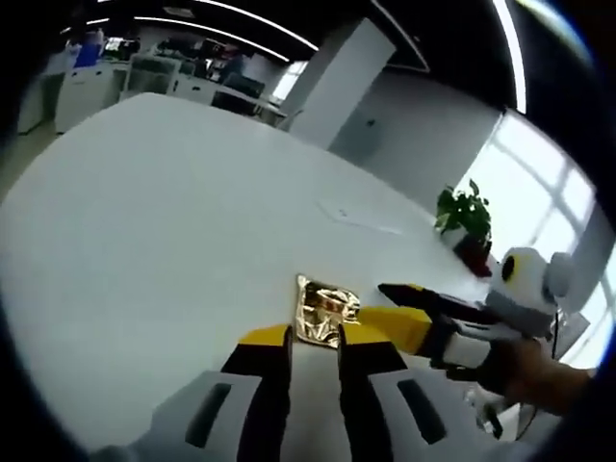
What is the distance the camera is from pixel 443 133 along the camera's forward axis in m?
2.091

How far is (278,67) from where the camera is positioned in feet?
13.803

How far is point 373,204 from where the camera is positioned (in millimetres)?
526

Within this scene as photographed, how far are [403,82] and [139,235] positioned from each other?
3.811 meters

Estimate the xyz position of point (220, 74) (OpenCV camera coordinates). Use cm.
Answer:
(-168.4, -288.4, 265.8)

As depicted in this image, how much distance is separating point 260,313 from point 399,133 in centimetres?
317.8

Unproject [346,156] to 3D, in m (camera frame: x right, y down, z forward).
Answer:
(0.584, -1.284, 3.327)

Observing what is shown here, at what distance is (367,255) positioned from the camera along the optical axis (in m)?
0.268

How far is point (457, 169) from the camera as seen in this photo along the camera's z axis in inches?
77.97

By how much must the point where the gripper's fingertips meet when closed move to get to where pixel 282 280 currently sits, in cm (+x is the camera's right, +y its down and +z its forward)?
(-2.1, -1.2, 3.1)

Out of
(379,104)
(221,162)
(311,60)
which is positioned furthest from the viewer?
(379,104)

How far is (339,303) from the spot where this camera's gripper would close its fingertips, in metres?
0.043

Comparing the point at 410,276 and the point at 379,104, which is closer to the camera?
the point at 410,276

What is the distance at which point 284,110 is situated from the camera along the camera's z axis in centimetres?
254.6

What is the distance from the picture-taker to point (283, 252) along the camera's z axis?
7.20 inches

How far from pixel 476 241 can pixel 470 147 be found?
1.932 meters

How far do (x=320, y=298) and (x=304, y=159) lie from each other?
43.2cm

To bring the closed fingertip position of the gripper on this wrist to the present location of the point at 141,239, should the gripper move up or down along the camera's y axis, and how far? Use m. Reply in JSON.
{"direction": "up", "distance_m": 0.045}

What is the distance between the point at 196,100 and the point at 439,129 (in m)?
2.889

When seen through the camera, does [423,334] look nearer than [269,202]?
Yes

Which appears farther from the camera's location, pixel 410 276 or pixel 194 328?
pixel 410 276

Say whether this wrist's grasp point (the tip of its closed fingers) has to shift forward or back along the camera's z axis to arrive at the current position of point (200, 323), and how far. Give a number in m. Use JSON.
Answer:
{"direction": "back", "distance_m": 0.031}

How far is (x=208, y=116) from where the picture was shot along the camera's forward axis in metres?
0.422

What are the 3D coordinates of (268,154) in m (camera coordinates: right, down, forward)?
(-0.090, -0.156, 0.390)

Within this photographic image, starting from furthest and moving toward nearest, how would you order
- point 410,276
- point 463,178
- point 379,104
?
point 379,104 → point 463,178 → point 410,276

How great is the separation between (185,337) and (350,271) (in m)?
0.173

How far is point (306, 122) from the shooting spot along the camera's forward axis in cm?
242.2
